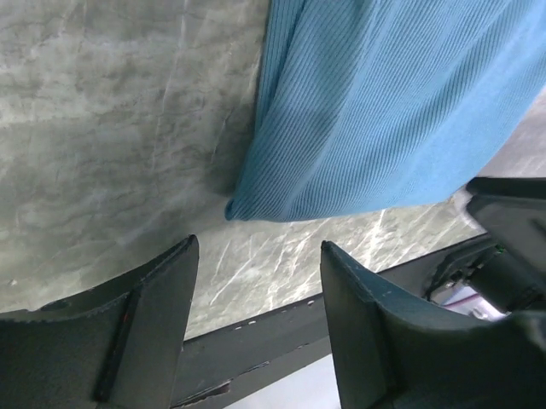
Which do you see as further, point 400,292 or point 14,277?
point 14,277

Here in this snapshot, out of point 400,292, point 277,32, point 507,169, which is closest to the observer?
point 400,292

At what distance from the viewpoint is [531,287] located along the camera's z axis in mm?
375

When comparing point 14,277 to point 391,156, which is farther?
point 391,156

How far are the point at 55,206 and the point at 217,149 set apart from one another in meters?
0.060

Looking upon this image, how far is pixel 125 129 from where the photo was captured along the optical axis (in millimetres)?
108

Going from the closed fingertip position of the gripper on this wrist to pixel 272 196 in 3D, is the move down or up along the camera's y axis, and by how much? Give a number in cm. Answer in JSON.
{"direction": "up", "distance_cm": 2.2}

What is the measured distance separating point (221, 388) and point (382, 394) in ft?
0.746

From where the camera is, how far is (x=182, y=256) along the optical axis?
0.406ft

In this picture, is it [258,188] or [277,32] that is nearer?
[277,32]

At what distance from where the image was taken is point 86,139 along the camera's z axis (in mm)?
104

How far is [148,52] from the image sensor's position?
0.321 feet

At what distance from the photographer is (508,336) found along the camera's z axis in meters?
0.036

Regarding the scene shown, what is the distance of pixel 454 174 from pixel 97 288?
7.64 inches

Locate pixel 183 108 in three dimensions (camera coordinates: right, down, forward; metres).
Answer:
(-0.030, -0.034, 0.114)

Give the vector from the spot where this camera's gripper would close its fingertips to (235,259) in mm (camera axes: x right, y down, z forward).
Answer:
(-13, 11, 31)

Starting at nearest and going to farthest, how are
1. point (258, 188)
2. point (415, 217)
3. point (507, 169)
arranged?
point (258, 188) → point (415, 217) → point (507, 169)

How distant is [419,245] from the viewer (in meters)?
0.310

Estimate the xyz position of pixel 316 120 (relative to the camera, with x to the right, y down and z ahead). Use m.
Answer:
(0.016, -0.031, 0.122)

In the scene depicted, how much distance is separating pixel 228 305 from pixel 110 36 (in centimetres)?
15.8

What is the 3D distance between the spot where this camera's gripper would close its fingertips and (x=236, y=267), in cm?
4.2

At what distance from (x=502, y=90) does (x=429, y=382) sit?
181 millimetres

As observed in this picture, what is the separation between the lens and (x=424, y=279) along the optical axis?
14.87 inches

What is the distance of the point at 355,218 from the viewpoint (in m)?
0.220

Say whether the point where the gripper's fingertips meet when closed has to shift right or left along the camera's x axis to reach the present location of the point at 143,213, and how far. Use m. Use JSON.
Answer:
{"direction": "left", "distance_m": 0.045}

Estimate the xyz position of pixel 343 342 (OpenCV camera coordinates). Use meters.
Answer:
(0.022, 0.042, 0.102)

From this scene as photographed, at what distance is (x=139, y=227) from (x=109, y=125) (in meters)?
0.046
